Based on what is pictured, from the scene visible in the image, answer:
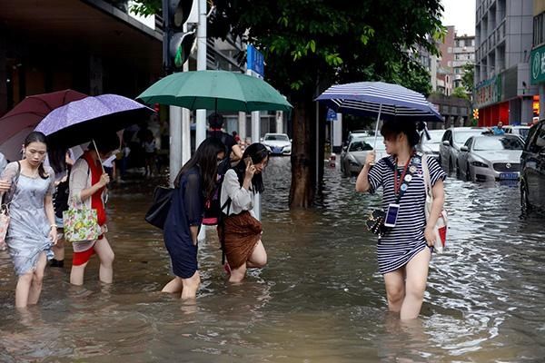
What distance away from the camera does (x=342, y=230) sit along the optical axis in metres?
13.9

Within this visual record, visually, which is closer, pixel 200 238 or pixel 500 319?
pixel 500 319

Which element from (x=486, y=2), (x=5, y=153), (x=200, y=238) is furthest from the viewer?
(x=486, y=2)

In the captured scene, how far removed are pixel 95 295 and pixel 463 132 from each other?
2366 cm

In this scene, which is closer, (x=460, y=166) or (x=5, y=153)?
(x=5, y=153)

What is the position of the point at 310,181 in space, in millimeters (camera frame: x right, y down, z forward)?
(749, -9, 17453)

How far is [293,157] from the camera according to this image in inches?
681

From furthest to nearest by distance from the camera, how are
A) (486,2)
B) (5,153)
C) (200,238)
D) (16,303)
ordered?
(486,2)
(200,238)
(5,153)
(16,303)

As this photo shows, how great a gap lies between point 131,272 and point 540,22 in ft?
129

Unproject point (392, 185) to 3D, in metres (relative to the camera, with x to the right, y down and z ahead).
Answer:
(0.90, 0.03, 6.61)

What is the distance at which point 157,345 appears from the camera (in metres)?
6.39

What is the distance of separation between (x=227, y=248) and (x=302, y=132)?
8.82 meters

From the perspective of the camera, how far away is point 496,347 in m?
6.43

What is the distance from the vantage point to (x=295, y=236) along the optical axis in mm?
13094

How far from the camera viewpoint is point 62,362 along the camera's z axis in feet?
19.4

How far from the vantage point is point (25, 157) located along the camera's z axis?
280 inches

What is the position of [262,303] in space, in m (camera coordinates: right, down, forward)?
(-0.10, 1.12, 8.03)

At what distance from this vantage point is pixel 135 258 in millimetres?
10992

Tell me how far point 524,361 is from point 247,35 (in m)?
11.9

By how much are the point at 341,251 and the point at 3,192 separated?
5503 millimetres

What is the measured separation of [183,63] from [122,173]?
20.7 metres

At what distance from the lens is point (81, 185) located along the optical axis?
312 inches

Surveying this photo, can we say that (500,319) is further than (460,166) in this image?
No
